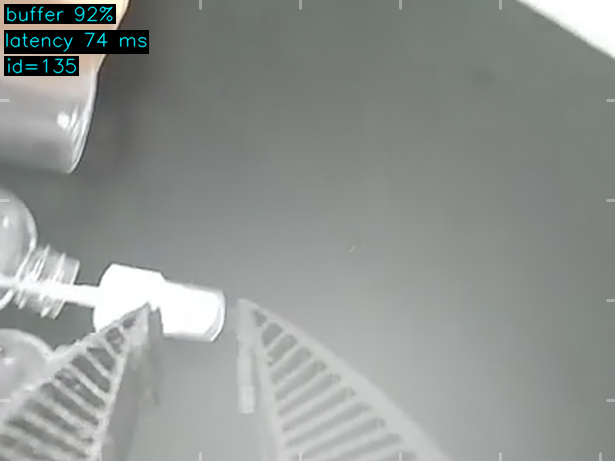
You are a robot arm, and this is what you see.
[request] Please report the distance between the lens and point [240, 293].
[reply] In this image, the depth of point [240, 293] is roughly 26.9 centimeters.
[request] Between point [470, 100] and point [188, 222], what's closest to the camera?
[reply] Of point [470, 100] and point [188, 222], the one in front from the camera's view is point [188, 222].
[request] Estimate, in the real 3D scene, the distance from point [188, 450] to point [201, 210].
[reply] The distance separating point [188, 450] and point [201, 210] is roughly 9.1 centimeters.
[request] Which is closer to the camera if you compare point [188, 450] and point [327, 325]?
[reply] Comparing point [188, 450] and point [327, 325], the smaller distance from the camera belongs to point [188, 450].
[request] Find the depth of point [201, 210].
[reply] The camera's distance to point [201, 210] comes out to 27.7 centimeters.
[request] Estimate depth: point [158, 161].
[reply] From the lens, point [158, 161] is about 27.7 centimeters away.
